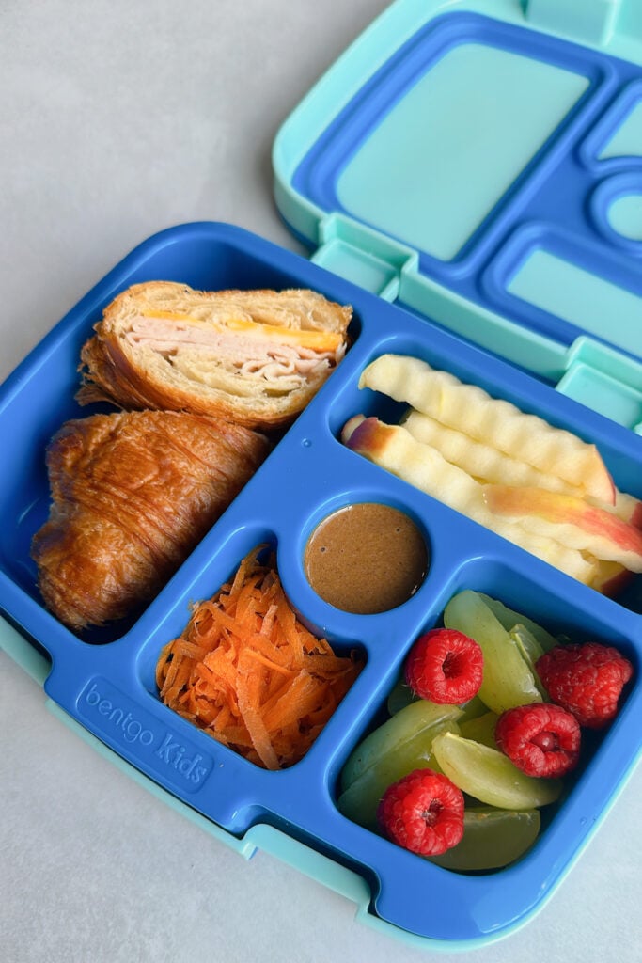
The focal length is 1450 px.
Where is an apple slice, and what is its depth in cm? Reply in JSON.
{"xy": [490, 422], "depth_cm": 47.8}
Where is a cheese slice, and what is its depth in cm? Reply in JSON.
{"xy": [259, 330], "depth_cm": 50.1}
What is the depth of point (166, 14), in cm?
63.7
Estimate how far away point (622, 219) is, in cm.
55.1
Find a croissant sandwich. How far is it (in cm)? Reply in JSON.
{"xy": [213, 351], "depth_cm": 50.4}
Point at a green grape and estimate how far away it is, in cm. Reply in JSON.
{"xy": [491, 774], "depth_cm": 42.8}
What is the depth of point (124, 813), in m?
0.465
